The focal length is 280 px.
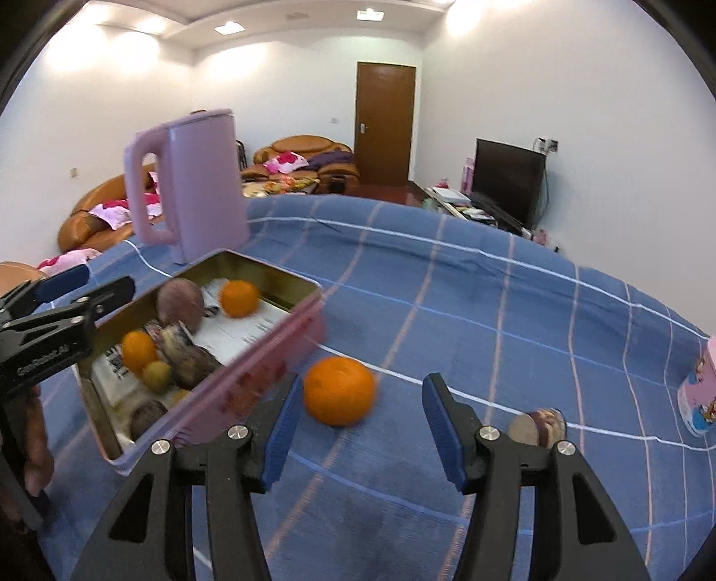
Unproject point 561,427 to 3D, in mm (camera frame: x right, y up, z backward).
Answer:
(127, -76, -128)

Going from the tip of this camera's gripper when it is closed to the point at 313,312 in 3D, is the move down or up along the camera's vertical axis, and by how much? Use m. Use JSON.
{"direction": "up", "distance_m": 0.033}

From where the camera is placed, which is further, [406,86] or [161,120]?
[406,86]

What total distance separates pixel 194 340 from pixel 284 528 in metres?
0.18

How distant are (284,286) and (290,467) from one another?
153mm

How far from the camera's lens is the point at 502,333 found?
0.24 metres

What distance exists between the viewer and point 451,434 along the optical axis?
0.08 metres

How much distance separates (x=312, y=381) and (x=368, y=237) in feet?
0.71

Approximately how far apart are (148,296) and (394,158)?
4.26 m

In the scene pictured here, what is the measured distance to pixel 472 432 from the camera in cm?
7.4

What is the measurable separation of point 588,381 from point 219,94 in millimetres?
4803

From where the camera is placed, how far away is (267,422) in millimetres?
79

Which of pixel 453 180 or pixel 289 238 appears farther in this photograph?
pixel 453 180

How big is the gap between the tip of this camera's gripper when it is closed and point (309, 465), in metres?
0.07

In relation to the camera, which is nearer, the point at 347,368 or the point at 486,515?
the point at 486,515

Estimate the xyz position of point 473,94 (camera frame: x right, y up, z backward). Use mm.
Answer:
(1006, 1914, -1747)

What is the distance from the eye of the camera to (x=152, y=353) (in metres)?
0.17

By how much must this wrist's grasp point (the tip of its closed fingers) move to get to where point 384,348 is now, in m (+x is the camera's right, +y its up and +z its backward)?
(0.018, 0.003, -0.095)

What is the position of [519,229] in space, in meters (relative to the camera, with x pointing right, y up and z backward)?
(0.844, 0.417, -1.247)

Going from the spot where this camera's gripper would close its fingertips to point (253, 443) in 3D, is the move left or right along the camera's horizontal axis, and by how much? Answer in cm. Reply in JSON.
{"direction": "left", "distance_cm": 3.3}

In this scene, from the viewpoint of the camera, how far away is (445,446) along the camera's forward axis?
77 millimetres

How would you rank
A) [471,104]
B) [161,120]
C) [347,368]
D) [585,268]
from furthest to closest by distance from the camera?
[161,120] → [471,104] → [585,268] → [347,368]

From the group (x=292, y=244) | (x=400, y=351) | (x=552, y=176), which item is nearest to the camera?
(x=400, y=351)

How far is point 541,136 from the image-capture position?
1119 mm

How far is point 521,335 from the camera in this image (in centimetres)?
23.9

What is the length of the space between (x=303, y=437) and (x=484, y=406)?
13.0 centimetres

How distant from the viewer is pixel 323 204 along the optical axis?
368 mm
